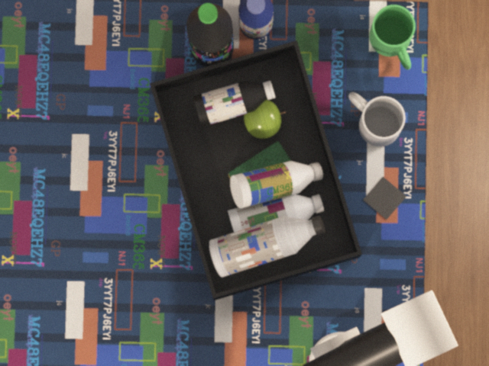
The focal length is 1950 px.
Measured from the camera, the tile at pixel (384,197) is 3.3 metres away.
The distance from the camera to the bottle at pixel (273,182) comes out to 3.2 metres.
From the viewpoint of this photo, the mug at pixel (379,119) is 3.4 metres away.
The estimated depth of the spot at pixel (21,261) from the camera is 3.3 metres.
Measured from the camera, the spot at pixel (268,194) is 3.2 metres away.
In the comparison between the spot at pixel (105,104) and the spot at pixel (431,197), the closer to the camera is the spot at pixel (105,104).
